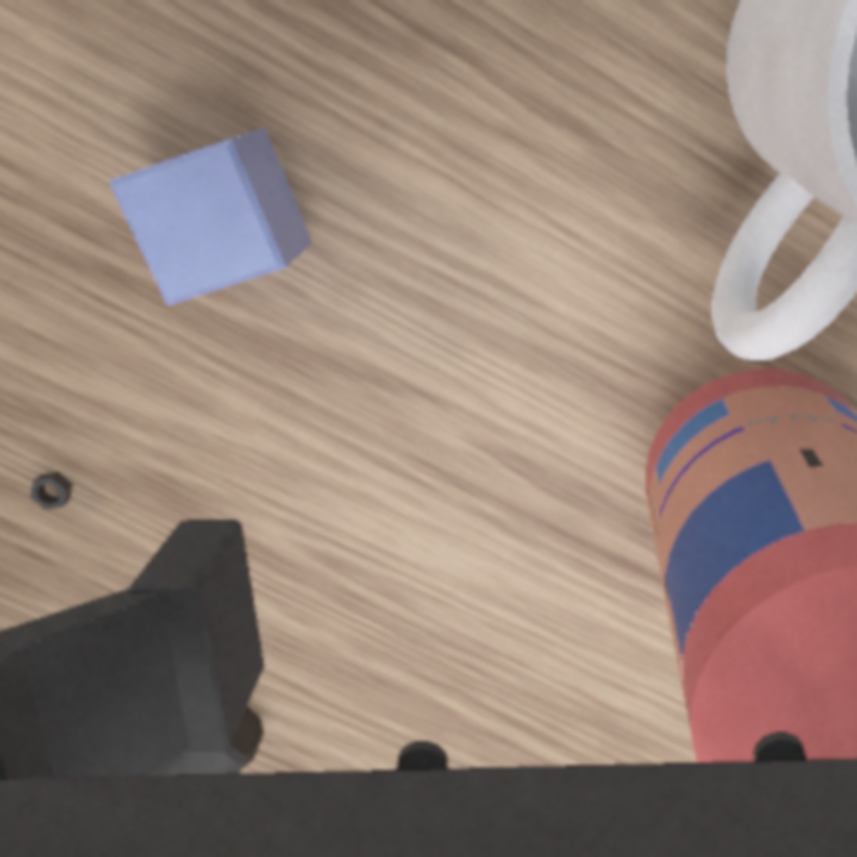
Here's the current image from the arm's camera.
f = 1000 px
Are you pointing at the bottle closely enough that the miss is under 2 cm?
no

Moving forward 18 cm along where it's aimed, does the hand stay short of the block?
no

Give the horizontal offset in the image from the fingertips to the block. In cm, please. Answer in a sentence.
The side offset from the fingertips to the block works out to 8.5 cm left.

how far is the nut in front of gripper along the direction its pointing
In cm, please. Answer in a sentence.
The approach-axis offset between the TCP and the nut is 14.1 cm.

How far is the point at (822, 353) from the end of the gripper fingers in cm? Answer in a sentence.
The point at (822, 353) is located 15.9 cm from the end effector's fingertips.

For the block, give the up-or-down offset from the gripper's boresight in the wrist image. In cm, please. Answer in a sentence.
In the end effector's frame, the block's up/down displacement from the approach line is 3.5 cm up.

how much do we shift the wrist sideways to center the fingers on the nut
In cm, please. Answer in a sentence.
The left/right displacement of the nut relative to the tool tip is 15.5 cm left.

